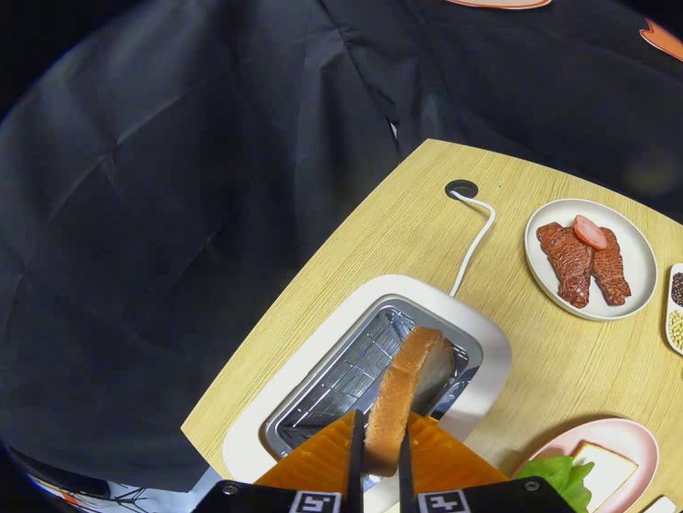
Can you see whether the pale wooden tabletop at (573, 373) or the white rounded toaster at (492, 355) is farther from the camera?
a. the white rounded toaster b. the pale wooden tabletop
b.
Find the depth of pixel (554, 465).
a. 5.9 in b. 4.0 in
a.
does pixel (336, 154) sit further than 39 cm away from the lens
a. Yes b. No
a.
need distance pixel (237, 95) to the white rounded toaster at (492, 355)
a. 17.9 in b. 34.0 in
b.
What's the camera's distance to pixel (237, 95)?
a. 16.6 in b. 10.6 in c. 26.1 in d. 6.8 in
c.
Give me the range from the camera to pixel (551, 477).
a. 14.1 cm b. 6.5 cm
a.
